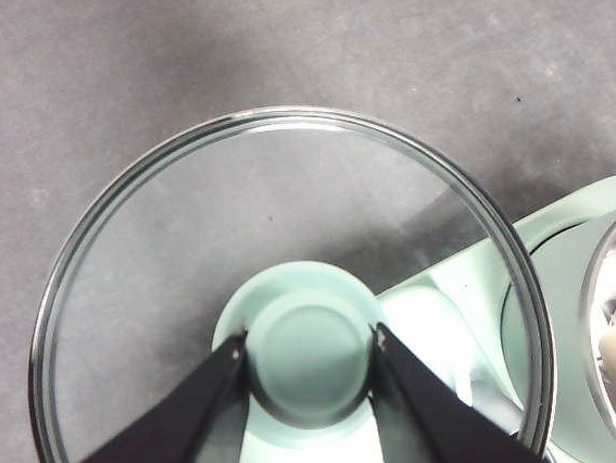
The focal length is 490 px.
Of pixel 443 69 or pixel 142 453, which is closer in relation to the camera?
pixel 142 453

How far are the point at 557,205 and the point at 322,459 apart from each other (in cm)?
24.2

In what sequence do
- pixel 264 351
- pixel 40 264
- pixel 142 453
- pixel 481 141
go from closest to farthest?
pixel 142 453 → pixel 264 351 → pixel 40 264 → pixel 481 141

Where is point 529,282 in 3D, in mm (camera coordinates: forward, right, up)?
(156, 70, -16)

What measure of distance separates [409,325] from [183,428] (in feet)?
0.686

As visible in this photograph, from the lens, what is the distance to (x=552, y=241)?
30.4 centimetres

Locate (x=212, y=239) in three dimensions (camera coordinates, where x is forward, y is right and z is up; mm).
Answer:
(363, -70, -6)

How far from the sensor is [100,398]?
0.336 metres

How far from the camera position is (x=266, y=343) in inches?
4.36

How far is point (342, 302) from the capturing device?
0.374ft

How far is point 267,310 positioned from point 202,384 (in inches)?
1.02

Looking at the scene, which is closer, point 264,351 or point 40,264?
point 264,351

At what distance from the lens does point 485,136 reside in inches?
15.45

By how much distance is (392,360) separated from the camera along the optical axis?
0.326ft

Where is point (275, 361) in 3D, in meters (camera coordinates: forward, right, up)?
(0.110, -0.007, -0.029)

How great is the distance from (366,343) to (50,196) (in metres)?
0.323

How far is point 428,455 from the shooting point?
2.99 inches

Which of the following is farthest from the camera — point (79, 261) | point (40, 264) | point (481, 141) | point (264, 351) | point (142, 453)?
point (481, 141)

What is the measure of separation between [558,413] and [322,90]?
0.897ft

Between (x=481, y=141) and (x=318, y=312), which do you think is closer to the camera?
(x=318, y=312)

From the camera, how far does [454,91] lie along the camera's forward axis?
0.398m

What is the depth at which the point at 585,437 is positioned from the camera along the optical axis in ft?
0.802

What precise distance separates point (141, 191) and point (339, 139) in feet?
0.507
